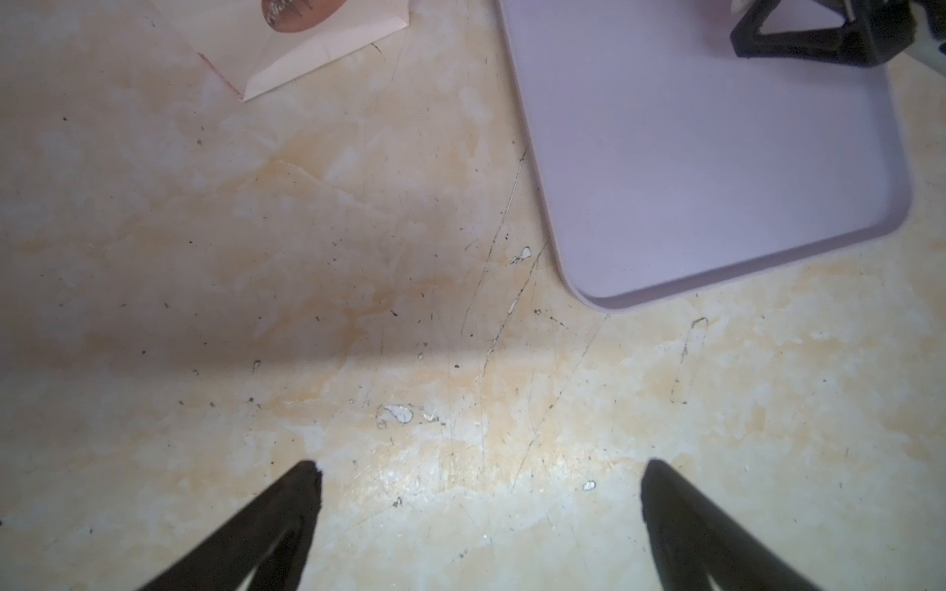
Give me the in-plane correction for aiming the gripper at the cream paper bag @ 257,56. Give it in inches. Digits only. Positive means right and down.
[-4.4, -4.4]
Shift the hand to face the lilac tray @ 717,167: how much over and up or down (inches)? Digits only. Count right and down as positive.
[6.5, -2.2]
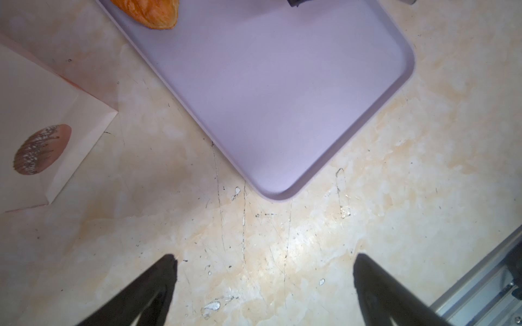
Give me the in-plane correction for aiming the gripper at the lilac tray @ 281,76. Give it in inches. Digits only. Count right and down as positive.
[0.9, -2.9]
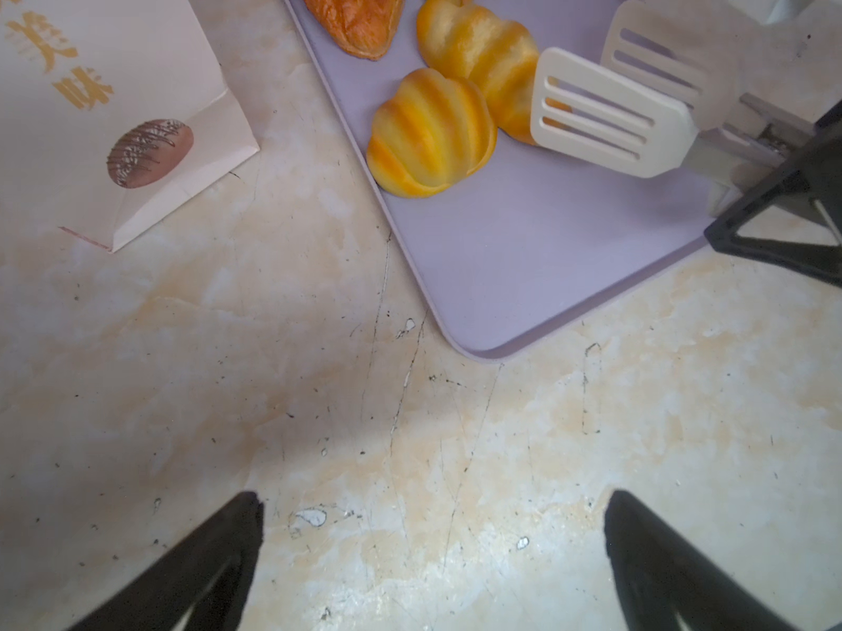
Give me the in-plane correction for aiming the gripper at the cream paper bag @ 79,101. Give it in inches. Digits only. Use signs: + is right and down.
[-5.7, -3.7]
